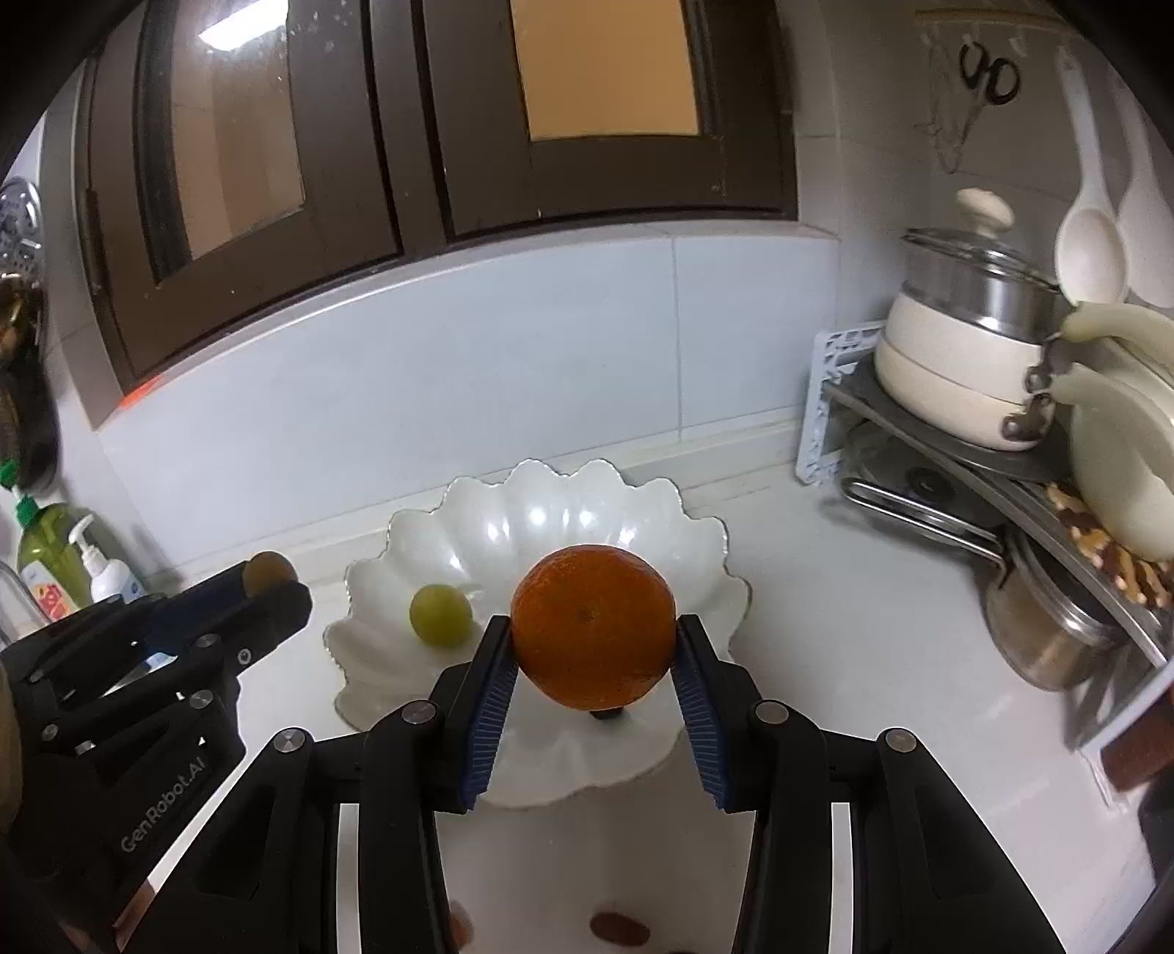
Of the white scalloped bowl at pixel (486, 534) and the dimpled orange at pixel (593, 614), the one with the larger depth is the white scalloped bowl.
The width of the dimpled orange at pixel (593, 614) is 4.1 cm.
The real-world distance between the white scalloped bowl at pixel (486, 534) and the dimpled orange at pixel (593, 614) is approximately 28.9 cm.
